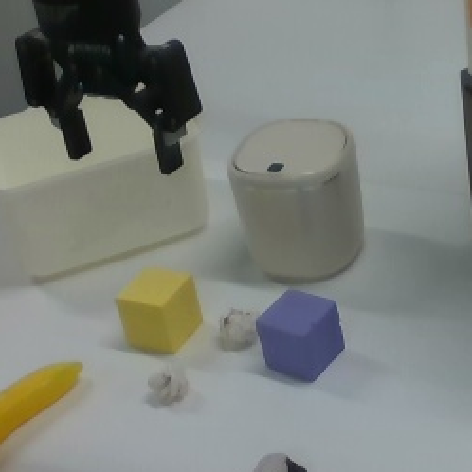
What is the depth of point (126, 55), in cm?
83.9
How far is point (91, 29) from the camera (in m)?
0.818
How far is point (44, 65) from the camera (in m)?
0.898
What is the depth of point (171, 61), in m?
0.833
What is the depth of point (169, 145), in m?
0.869
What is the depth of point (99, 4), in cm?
81.2
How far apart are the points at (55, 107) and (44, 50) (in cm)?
4.5
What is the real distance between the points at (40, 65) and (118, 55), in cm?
8.9
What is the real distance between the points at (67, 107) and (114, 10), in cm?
11.2
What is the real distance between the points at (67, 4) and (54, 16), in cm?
1.5
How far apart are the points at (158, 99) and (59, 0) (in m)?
0.106
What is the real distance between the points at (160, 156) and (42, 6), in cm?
13.8
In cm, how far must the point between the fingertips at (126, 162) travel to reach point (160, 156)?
5.0
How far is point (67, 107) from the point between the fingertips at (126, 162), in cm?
6.2
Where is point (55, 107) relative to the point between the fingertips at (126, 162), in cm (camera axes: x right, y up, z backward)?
-5.3, 4.2, 1.2
